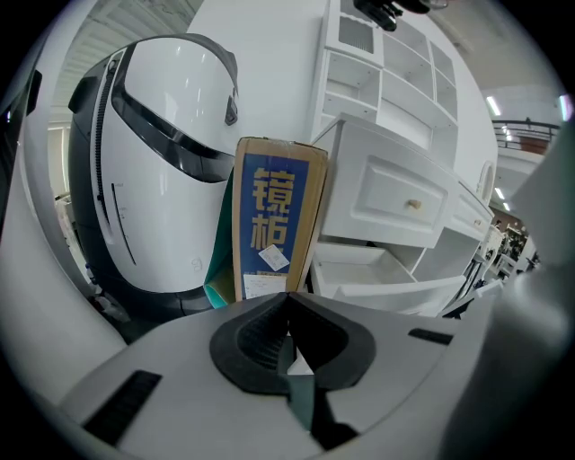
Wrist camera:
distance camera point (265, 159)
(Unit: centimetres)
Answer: 19.9 cm
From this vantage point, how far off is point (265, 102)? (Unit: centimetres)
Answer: 60.6 cm
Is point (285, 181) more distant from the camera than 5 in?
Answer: yes
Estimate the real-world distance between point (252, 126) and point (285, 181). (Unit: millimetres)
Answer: 709 mm
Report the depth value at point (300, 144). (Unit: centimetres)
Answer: 19.9 cm
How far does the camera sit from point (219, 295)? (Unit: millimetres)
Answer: 334 mm
